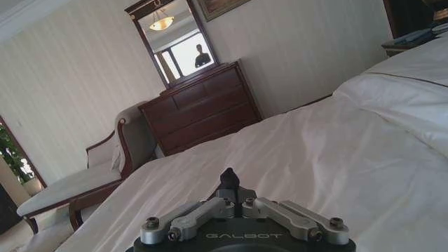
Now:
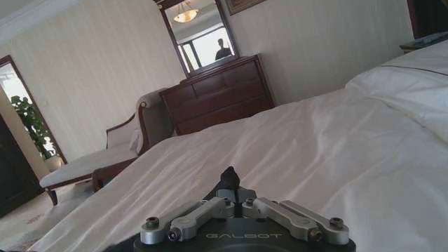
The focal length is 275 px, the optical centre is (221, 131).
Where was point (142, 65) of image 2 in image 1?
[119, 79]
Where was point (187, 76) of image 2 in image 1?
[167, 87]
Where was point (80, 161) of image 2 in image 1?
[60, 183]
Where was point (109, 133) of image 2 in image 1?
[89, 151]
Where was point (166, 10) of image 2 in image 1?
[139, 20]
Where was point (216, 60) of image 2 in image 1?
[196, 68]
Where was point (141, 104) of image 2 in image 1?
[121, 121]
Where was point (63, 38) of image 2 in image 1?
[32, 55]
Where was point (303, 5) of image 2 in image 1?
[280, 7]
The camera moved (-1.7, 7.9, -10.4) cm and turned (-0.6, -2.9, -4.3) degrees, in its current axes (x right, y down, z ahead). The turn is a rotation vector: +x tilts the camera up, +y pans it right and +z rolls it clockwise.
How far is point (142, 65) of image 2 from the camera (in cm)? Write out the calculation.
In image 1: (119, 79)
Lens distortion: small
With the camera's turn undone = (119, 79) rotated by (0.6, 2.9, 4.3) degrees = (139, 70)
Shift in y = 70 - 65 = 5 px, too small to triangulate
Depth ≈ 349.6 cm
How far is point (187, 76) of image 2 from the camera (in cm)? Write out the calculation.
In image 1: (167, 87)
Lens distortion: small
With the camera's turn undone = (167, 87) rotated by (0.6, 2.9, 4.3) degrees = (185, 81)
Shift in y = 81 - 76 = 5 px, too small to triangulate
Depth ≈ 334.1 cm
